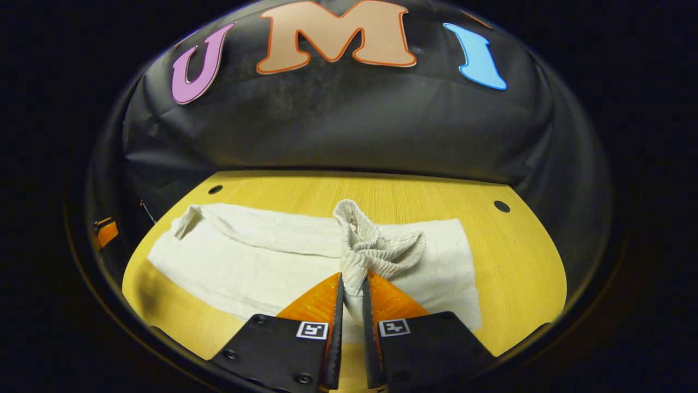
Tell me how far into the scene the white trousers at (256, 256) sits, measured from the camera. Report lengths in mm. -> 216 mm, roughly.
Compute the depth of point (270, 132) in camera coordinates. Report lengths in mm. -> 427 mm or so.
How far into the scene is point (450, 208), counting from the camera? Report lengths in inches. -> Depth: 13.5 in.
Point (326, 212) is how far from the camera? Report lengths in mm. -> It's roughly 337 mm from the lens.
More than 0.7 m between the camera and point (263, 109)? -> no
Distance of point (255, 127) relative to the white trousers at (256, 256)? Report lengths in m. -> Estimated: 0.410 m.
